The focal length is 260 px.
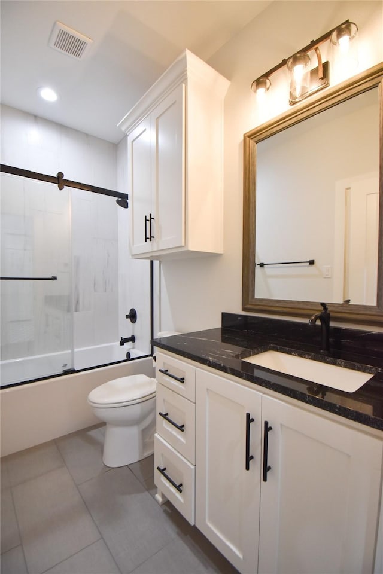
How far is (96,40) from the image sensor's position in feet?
5.30

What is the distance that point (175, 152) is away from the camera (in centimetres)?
149

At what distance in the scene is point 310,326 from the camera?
1.21 meters

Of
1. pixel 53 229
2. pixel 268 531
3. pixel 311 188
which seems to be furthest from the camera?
pixel 53 229

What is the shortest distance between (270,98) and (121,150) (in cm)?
198

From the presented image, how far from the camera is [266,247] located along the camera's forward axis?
4.70 feet

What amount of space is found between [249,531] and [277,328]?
82 cm

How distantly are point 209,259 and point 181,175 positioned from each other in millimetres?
571

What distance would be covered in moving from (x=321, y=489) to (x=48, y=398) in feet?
6.23

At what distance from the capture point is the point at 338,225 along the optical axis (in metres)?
1.15

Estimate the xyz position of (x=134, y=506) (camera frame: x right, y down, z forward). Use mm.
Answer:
(-301, 1157, 1348)

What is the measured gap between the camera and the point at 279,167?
1373mm

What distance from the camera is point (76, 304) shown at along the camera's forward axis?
8.86 feet

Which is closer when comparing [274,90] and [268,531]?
[268,531]

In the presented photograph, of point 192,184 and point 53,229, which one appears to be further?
point 53,229

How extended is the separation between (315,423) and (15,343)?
2549mm

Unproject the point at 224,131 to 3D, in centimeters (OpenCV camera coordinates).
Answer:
(21, -99, 163)

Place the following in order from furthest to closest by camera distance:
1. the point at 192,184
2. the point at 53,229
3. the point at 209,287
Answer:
the point at 53,229 > the point at 209,287 > the point at 192,184

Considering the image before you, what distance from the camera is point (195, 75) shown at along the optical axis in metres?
1.44

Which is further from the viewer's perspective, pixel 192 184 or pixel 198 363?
pixel 192 184

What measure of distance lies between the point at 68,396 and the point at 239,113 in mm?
2332

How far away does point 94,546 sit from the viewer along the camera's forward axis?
114 centimetres

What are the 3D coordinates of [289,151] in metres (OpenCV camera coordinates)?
(0.51, -0.70, 1.33)
